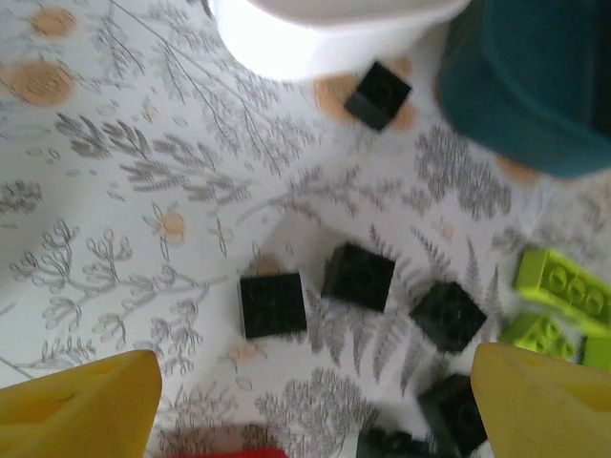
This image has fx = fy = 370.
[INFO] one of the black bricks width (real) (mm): 31
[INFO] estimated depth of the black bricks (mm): 188
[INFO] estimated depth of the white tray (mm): 191
